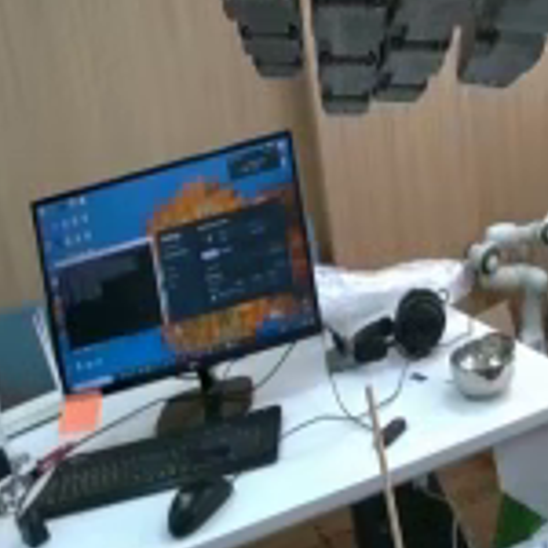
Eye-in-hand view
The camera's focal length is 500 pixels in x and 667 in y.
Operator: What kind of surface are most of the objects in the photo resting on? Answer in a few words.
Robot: A white desk
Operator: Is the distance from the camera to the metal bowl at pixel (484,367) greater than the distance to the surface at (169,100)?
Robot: No
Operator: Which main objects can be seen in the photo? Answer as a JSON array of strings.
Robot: ["monitor", "keyboard", "mouse", "headphones", "metal bowl", "thin stick", "orange sticky note", "cables", "robot arm", "gripper fingers"]
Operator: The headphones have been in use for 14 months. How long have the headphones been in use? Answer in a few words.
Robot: 14 months
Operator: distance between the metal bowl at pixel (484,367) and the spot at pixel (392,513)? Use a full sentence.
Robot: distance from the metal bowl at pixel (484,367) to the spot at pixel (392,513) is roughly 54.8 cm
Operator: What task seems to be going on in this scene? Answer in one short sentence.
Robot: A robot gripper is positioned over a cluttered computer desk, but the exact task isn't clear.
